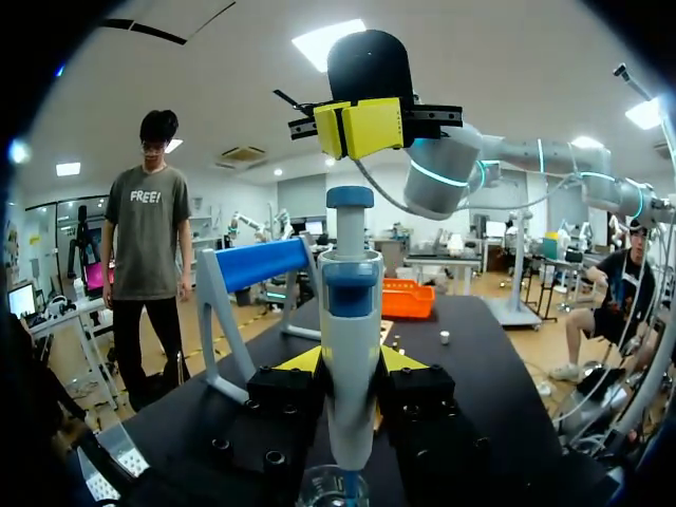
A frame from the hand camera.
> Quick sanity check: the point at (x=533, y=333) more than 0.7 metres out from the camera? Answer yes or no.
yes
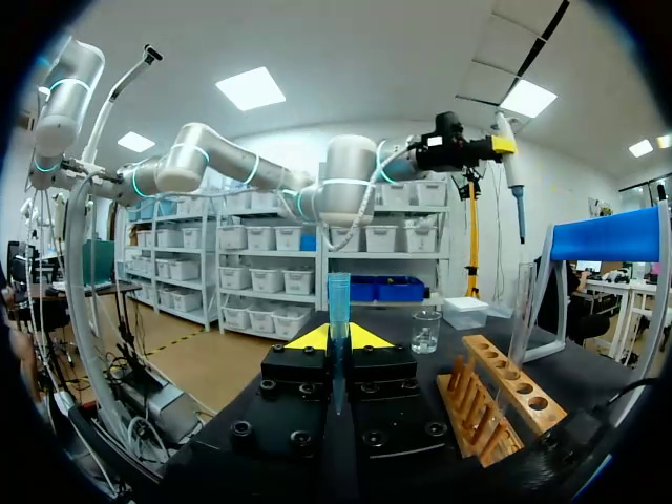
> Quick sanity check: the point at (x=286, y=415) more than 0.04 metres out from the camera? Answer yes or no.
yes
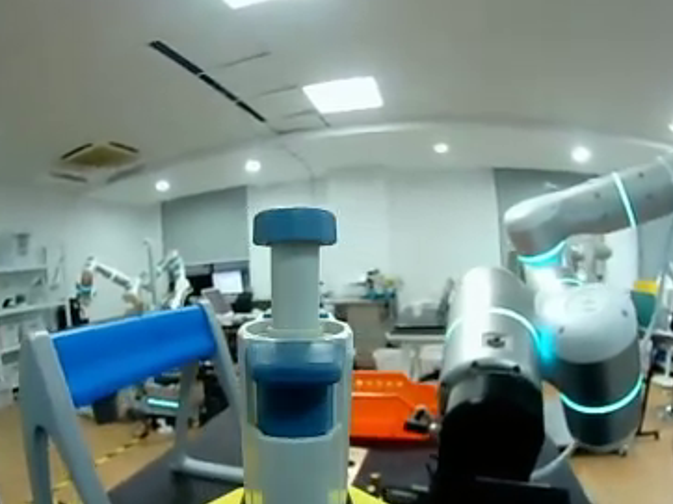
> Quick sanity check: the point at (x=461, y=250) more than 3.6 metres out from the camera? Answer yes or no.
yes
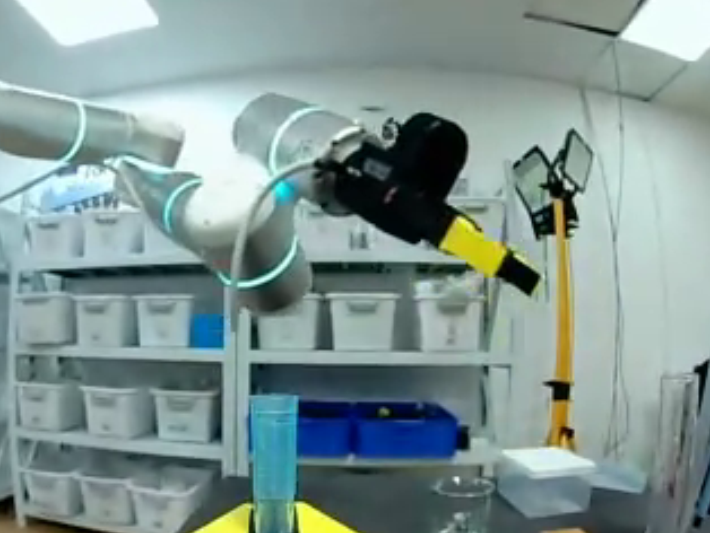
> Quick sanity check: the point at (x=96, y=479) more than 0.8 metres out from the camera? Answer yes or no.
yes
